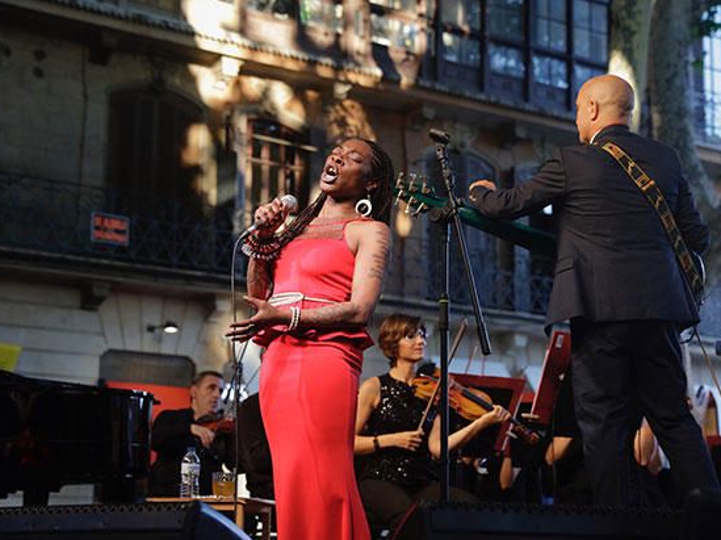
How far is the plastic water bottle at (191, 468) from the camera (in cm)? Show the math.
Edge pixels: (191, 446), (189, 497)
True size ~ 32.0 cm
Size in the image = sqrt((191 - 189)**2 + (497 - 446)**2) = 51 px
Focal length ~ 1340 px
Depth = focal length * true size / size in the image = 1340 * 32.0 / 51 = 840.8 cm
